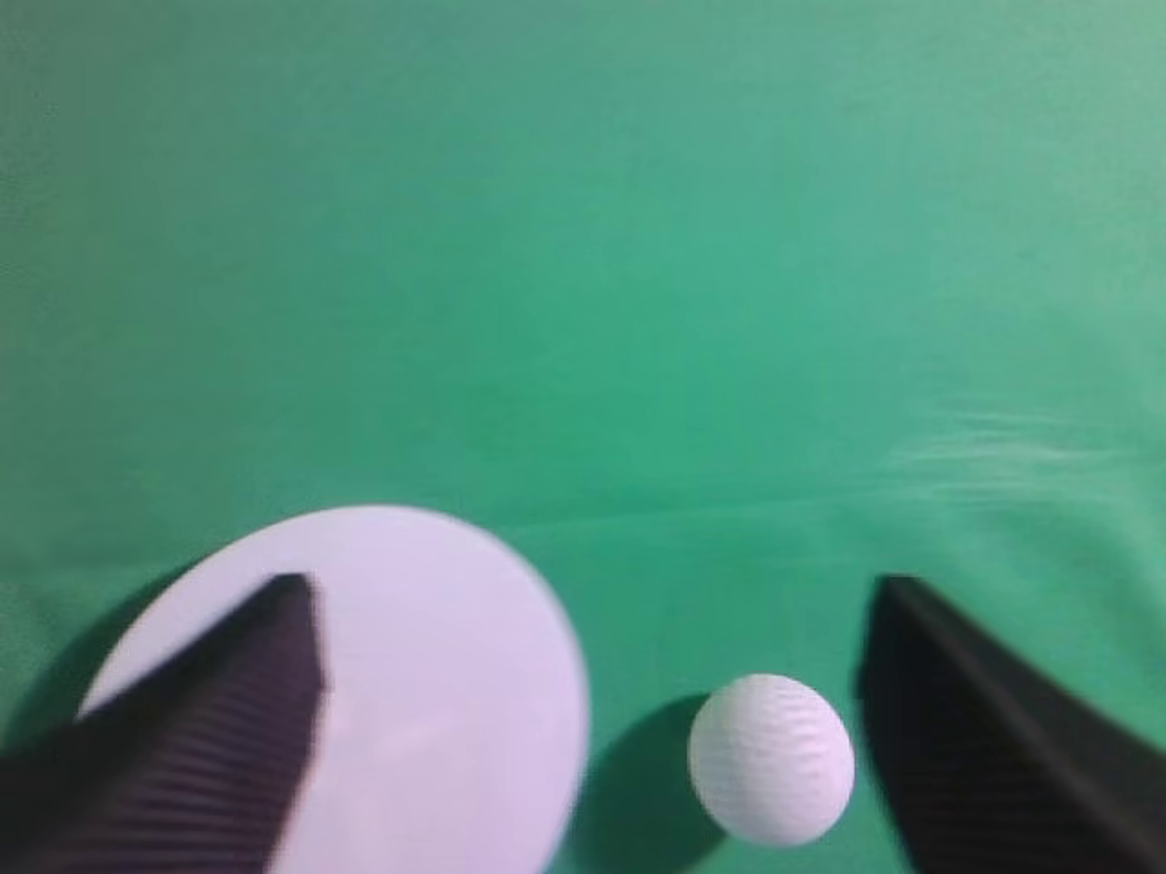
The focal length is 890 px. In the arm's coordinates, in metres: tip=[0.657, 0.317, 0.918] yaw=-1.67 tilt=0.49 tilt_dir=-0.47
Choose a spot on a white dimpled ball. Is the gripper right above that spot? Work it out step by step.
White dimpled ball: at (771, 762)
Going straight down, the gripper lands at: (516, 569)
Error right in the image ~ 0.057 m
Error up in the image ~ -0.043 m
Image right, in the arm's axes = (cos(yaw), sin(yaw)) = (cos(-1.67), sin(-1.67)) = (-0.099, -0.995)
Image up, in the arm's axes = (-sin(yaw), cos(yaw)) = (0.995, -0.099)
Move = error right * image right + error up * image up = 0.057 * (-0.099, -0.995) + (-0.043) * (0.995, -0.099) = (-0.048, -0.052) m
New position = tip + move = (0.657, 0.317) + (-0.048, -0.052) = (0.609, 0.265) m
Length of the move = sqrt((-0.048)**2 + (-0.052)**2) = 0.071 m
Lined up (within 0.02 m)? 0.071 >= 0.02, so no
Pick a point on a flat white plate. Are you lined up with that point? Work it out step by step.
Flat white plate: at (456, 691)
Going straight down, the gripper lands at: (516, 569)
Error right in the image ~ -0.014 m
Error up in the image ~ -0.029 m
Image right, in the arm's axes = (cos(yaw), sin(yaw)) = (cos(-1.67), sin(-1.67)) = (-0.099, -0.995)
Image up, in the arm's axes = (-sin(yaw), cos(yaw)) = (0.995, -0.099)
Move = error right * image right + error up * image up = -0.014 * (-0.099, -0.995) + (-0.029) * (0.995, -0.099) = (-0.027, 0.017) m
New position = tip + move = (0.657, 0.317) + (-0.027, 0.017) = (0.630, 0.334) m
Length of the move = sqrt((-0.027)**2 + 0.017**2) = 0.032 m
Lined up (within 0.02 m)? 0.032 >= 0.02, so no
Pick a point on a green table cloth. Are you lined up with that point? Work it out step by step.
Green table cloth: at (693, 310)
Going straight down, the gripper lands at: (516, 569)
Error right in the image ~ 0.046 m
Error up in the image ~ 0.066 m
Image right, in the arm's axes = (cos(yaw), sin(yaw)) = (cos(-1.67), sin(-1.67)) = (-0.099, -0.995)
Image up, in the arm's axes = (-sin(yaw), cos(yaw)) = (0.995, -0.099)
Move = error right * image right + error up * image up = 0.046 * (-0.099, -0.995) + 0.066 * (0.995, -0.099) = (0.061, -0.052) m
New position = tip + move = (0.657, 0.317) + (0.061, -0.052) = (0.718, 0.265) m
Length of the move = sqrt(0.061**2 + (-0.052)**2) = 0.080 m
Lined up (within 0.02 m)? 0.080 >= 0.02, so no
